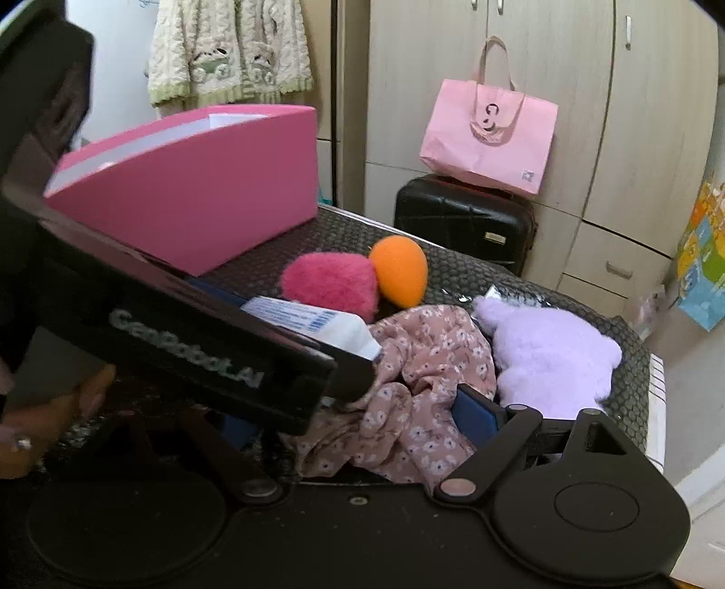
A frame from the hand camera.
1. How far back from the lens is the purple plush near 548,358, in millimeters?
I'd say 145 mm.
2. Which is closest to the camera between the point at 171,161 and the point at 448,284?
I'd say the point at 171,161.
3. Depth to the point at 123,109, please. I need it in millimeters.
1021 mm, roughly.
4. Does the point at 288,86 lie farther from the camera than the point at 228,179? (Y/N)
Y
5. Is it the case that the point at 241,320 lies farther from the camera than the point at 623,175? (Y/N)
N
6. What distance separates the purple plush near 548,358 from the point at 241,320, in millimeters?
Best guess: 139 mm.
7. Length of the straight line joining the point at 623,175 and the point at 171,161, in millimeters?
roughly 1005 mm
